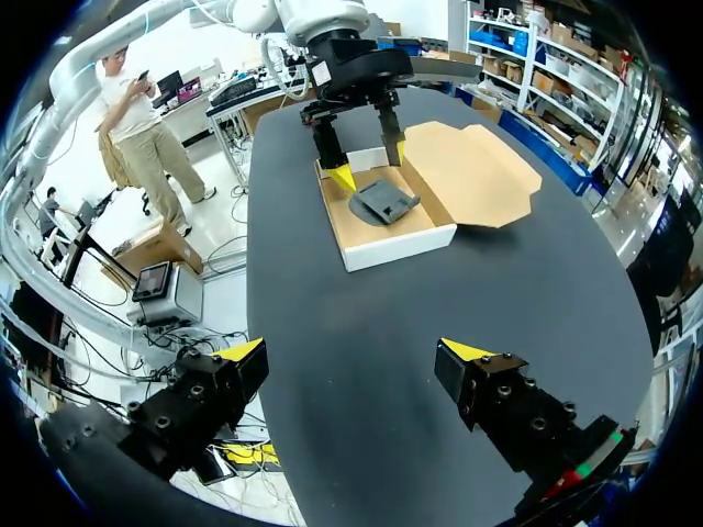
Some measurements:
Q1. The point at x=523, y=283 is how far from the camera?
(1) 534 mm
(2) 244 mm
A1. 2

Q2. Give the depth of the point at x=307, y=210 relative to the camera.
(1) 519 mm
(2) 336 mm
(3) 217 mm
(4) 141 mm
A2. 2

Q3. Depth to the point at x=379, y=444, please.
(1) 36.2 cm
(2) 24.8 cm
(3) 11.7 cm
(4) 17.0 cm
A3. 4

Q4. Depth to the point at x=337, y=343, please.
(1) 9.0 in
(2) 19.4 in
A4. 1

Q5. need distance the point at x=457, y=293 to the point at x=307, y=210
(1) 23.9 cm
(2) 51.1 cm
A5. 1

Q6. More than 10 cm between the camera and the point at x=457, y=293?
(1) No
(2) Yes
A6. 2

